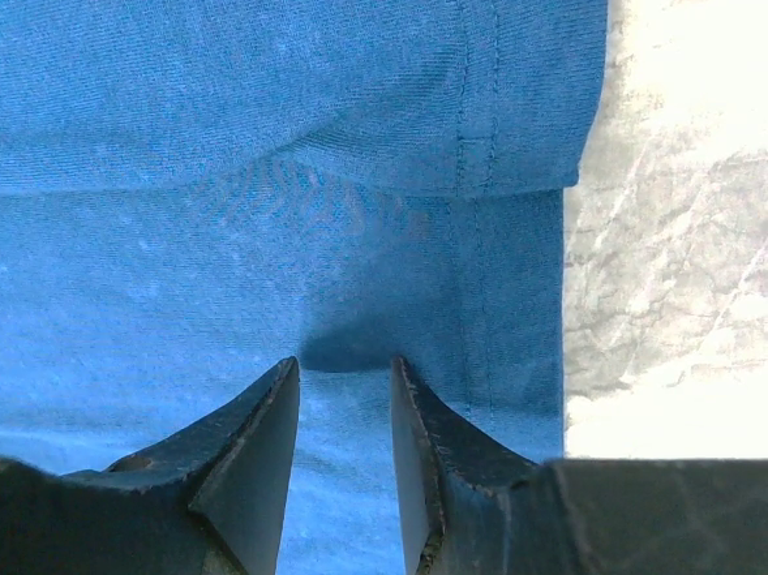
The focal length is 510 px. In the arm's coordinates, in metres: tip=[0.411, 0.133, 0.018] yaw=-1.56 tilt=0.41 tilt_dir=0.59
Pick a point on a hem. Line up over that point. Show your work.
Hem: pixel (481, 170)
Spot straight below the gripper: (346, 364)
Error right in the picture ≈ 0.033 m
Error up in the picture ≈ 0.062 m
Picture right, in the arm's axes = (cos(yaw), sin(yaw)) = (cos(-1.56), sin(-1.56)) = (0.011, -1.000)
Picture up, in the arm's axes = (-sin(yaw), cos(yaw)) = (1.000, 0.011)
Move = error right · picture right + error up · picture up = 0.033 · (0.011, -1.000) + 0.062 · (1.000, 0.011) = (0.062, -0.032) m
Target = tip + move = (0.411, 0.133) + (0.062, -0.032) = (0.473, 0.101) m
Length of the move = √(0.062² + (-0.032)²) = 0.070 m
Lined up already (within 0.02 m)? 0.070 ≥ 0.02, so no
